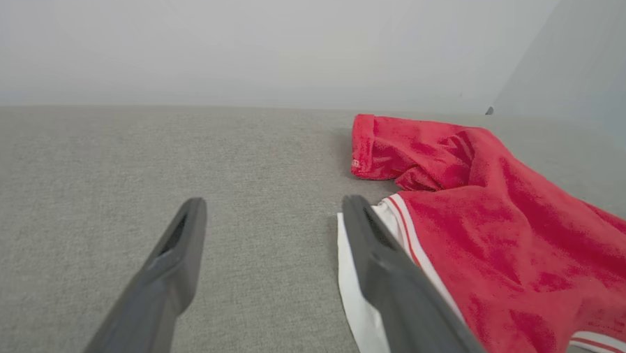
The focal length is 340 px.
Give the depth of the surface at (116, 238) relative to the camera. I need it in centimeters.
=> About 24.5 cm.
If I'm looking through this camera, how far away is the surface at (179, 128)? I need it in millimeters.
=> 362 mm.
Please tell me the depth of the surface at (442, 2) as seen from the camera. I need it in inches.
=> 23.0 in, roughly.
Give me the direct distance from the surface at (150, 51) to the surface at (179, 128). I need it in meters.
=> It's about 0.177 m.
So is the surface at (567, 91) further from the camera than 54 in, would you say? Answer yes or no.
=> no
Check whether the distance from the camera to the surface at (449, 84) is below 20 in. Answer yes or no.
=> no
